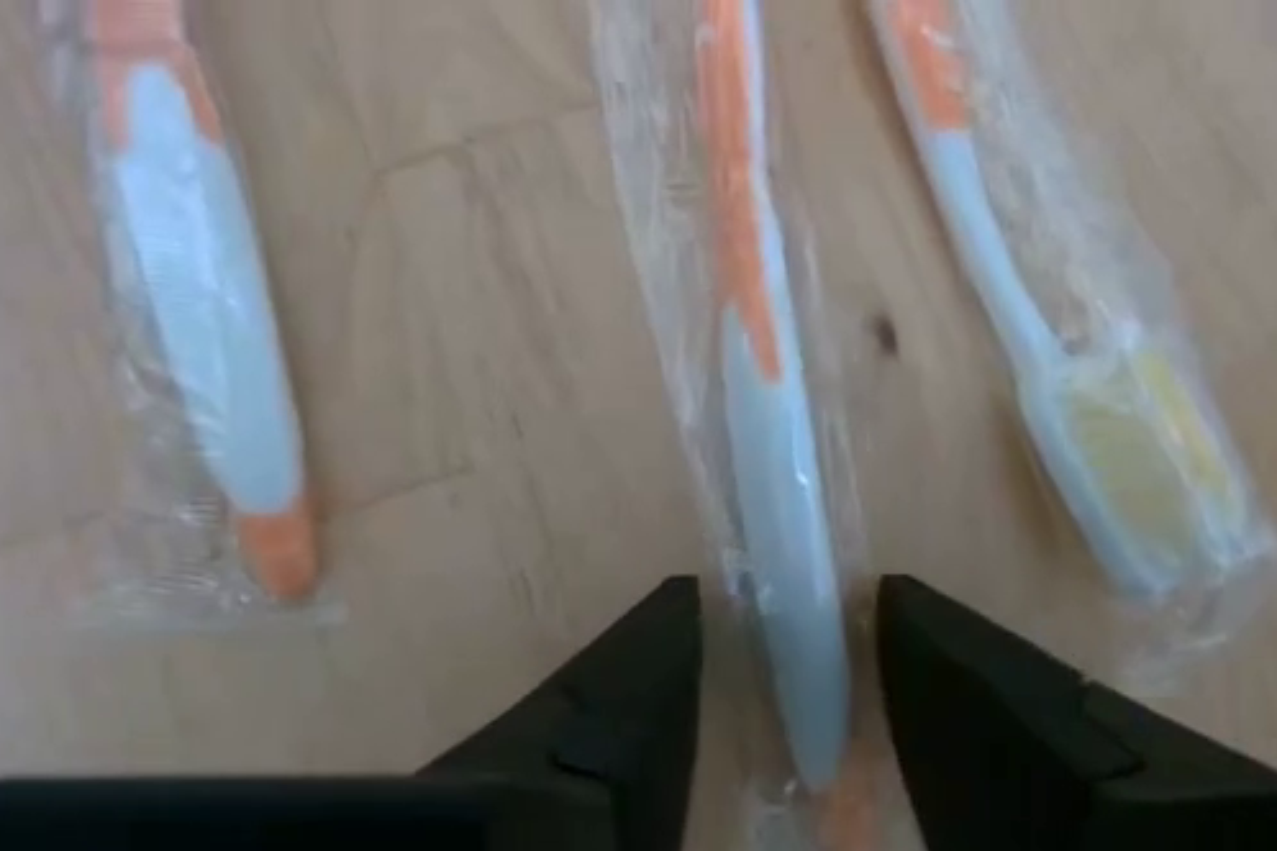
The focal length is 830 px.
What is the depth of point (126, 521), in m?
0.098
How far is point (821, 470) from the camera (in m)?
0.098
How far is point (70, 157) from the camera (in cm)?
10.0
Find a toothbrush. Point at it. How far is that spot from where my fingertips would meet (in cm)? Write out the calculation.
Where the fingertips would meet: pixel (786, 608), depth ~ 10.9 cm
Toothbrush: pixel (175, 183), depth ~ 9.9 cm
Forward = object depth - fingertip depth = 9.9 - 10.9 = -1.0 cm
Right of the fingertips ~ -7.4 cm
Down from the fingertips ~ -5.3 cm
Distance = sqrt(forward**2 + right**2 + down**2) = sqrt((-1.0)**2 + (-7.4)**2 + (-5.3)**2) = 9.2 cm
